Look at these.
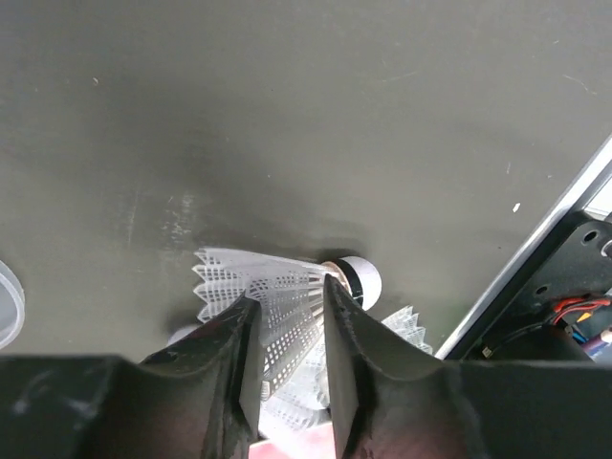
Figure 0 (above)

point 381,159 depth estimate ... 6.0 inches.
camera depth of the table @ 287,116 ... 5.2 inches.
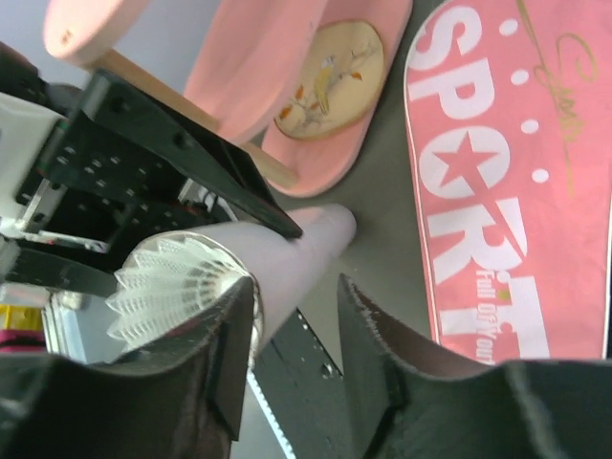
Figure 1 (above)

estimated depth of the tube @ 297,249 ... 8.3 inches.
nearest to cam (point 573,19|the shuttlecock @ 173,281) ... The shuttlecock @ 173,281.
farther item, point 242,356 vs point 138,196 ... Point 138,196.
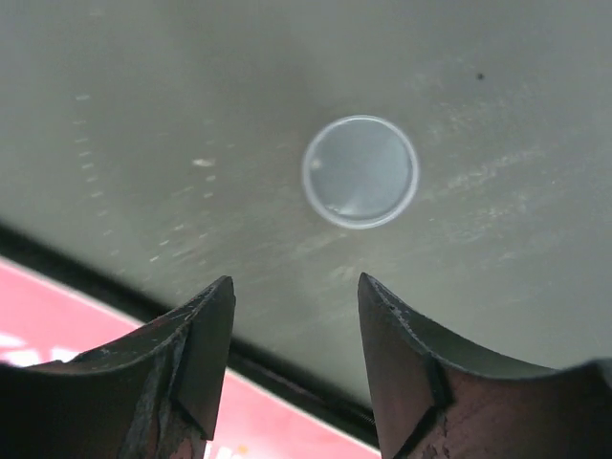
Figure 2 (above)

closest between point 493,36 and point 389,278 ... Point 493,36.
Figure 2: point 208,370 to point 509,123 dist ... 7.8 inches.
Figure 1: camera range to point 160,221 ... 9.3 inches.
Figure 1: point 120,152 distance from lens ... 7.7 inches.
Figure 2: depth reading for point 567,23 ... 7.4 inches.
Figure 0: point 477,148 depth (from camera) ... 6.3 inches.
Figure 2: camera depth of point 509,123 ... 8.1 inches.
